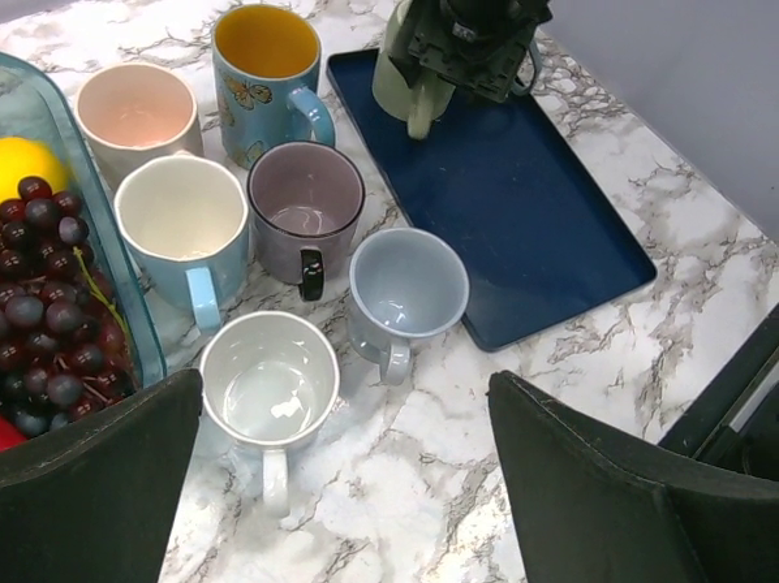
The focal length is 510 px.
### If someone slid the light-blue glazed ceramic mug seen at [265, 48] over to the dark purple-grey mug seen at [305, 188], would it travel up or down in the frame?
down

### which way do i move the gripper sideways to line up with the dark purple-grey mug seen at [305, 188]?
left

### Is the light-blue glazed ceramic mug seen at [265, 48] located left or right of the gripper in the camera view?
left

